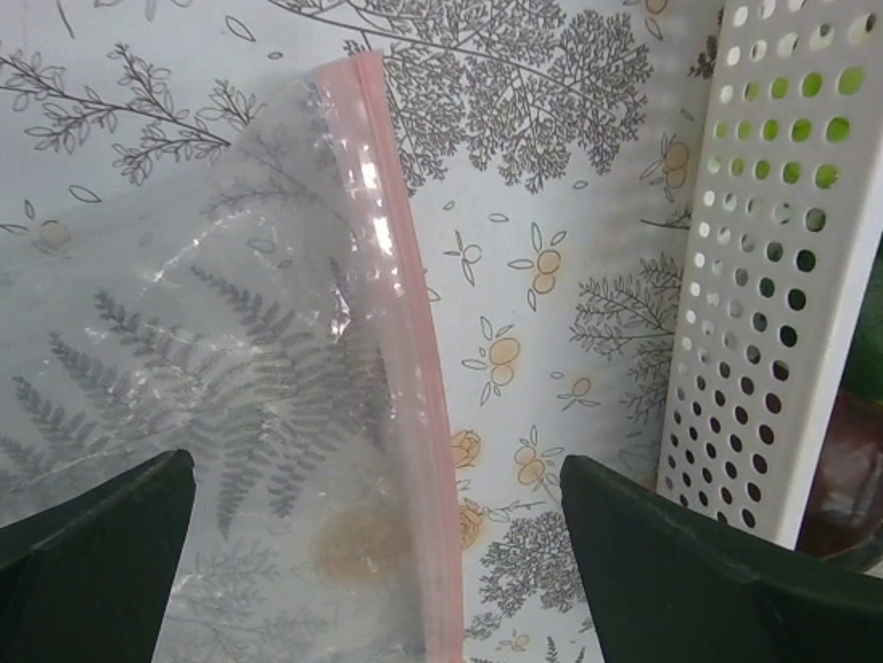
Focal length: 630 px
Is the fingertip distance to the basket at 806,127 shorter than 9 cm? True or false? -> False
